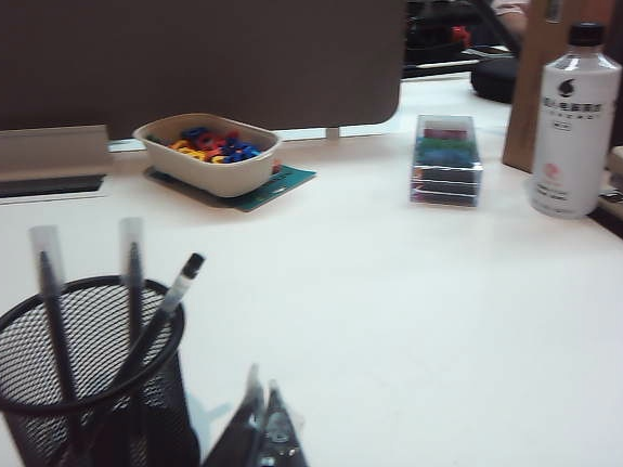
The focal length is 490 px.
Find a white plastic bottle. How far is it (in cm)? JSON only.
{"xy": [572, 126], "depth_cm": 47.2}
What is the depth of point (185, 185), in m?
0.607
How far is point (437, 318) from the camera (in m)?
0.378
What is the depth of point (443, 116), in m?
0.706
